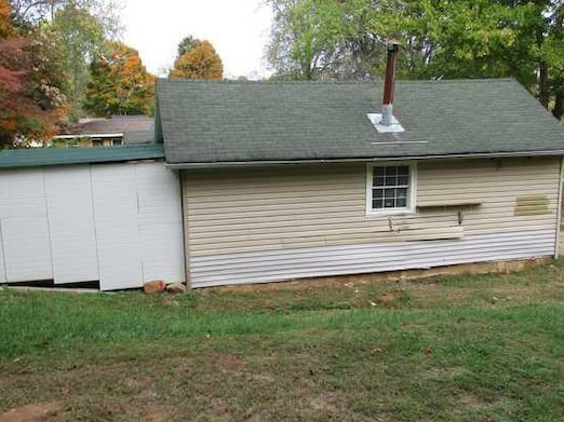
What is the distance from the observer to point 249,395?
403 cm

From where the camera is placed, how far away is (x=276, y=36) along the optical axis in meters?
38.2

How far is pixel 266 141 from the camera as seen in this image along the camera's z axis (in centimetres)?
947

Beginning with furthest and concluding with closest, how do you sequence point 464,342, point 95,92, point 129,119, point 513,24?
point 95,92 → point 129,119 → point 513,24 → point 464,342

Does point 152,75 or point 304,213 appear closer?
point 304,213

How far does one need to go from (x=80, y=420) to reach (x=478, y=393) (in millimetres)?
2911

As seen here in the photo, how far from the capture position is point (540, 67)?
17942 millimetres

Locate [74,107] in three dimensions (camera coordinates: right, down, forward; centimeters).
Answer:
(-1713, -853, 4529)

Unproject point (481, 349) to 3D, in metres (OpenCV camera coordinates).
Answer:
(1.88, 1.30, 5.10)

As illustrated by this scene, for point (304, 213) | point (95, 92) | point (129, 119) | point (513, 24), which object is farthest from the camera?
point (95, 92)

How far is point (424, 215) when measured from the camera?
10.3 meters

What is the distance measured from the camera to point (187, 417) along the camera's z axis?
12.1 ft

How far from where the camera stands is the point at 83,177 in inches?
338

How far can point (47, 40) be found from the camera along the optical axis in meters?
30.5

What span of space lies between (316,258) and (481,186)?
3.59 meters

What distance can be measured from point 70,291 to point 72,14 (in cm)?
3212

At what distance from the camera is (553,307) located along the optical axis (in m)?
7.80

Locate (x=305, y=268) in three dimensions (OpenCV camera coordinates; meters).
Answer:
(0.42, 1.03, 9.79)

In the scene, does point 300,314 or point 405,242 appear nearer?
point 300,314

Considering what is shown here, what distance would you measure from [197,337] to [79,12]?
35108 millimetres

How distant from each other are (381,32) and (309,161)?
41.5 feet

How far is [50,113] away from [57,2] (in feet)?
35.1
